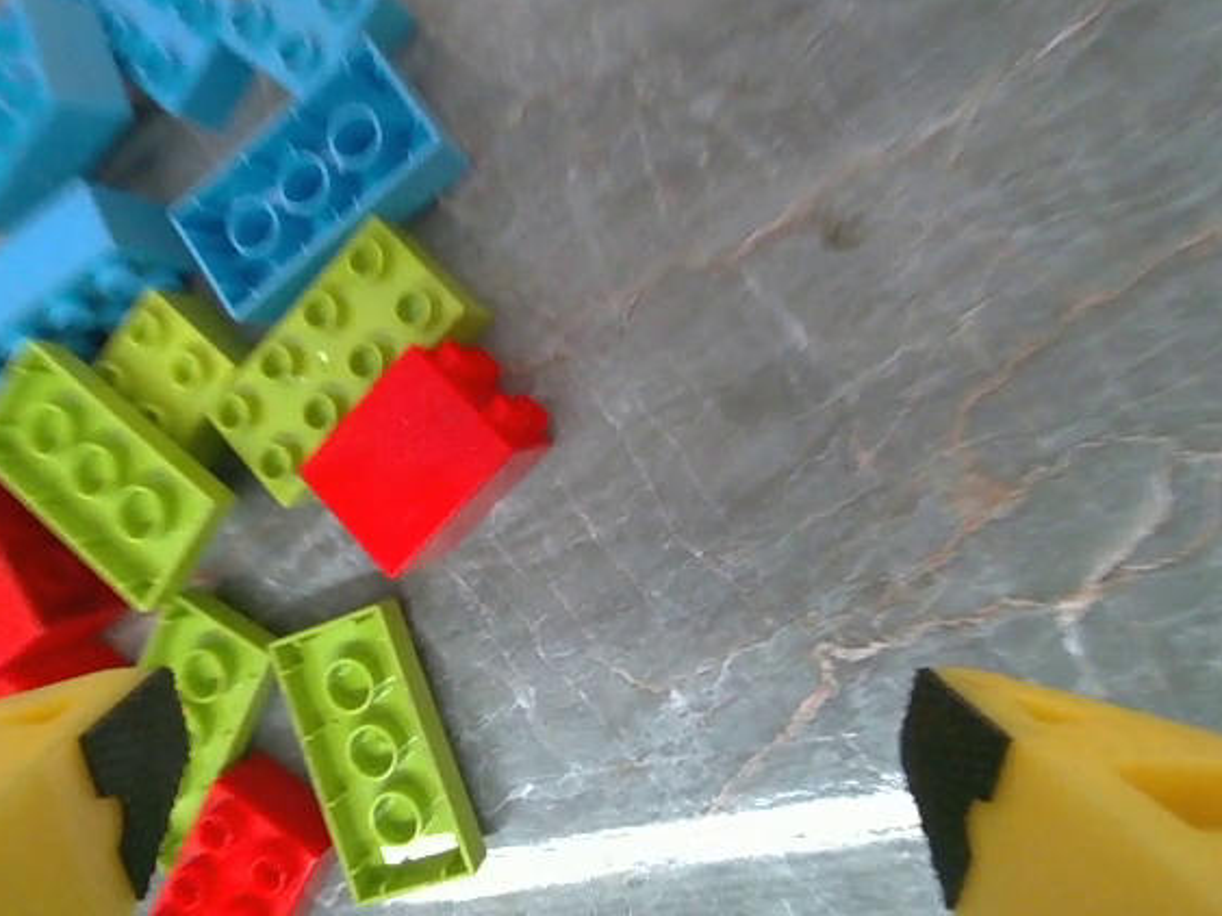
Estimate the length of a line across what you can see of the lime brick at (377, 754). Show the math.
Real span ≈ 3.4 cm
Opposite edges: (311, 779), (446, 730)
Span in the image = sqrt((446 - 311)^2 + (779 - 730)^2) = 144 px
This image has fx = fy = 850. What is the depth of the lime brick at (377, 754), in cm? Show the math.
Depth = focal length * real span / span in the image = 850 * 3.4 / 144 = 20.1 cm
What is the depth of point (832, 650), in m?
0.181
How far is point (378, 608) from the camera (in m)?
0.194
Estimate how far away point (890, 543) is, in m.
0.178
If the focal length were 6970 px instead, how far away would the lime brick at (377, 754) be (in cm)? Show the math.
Depth = focal length * real span / span in the image = 6970 * 3.4 / 144 = 164.6 cm
